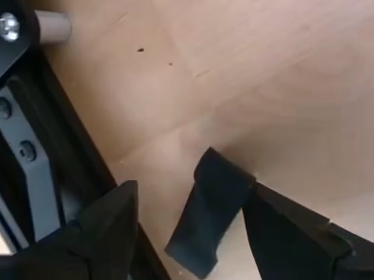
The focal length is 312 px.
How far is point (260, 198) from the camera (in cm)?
9.0
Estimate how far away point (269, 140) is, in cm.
11.3
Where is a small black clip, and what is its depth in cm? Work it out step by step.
Location: (211, 209)
Edges: (186, 203), (229, 225)
Span in the image = sqrt((229 - 186)^2 + (225 - 203)^2) = 48 px
Real span ≈ 1.7 cm
Depth = focal length * real span / span in the image = 312 * 1.7 / 48 = 11.0 cm
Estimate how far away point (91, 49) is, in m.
0.133
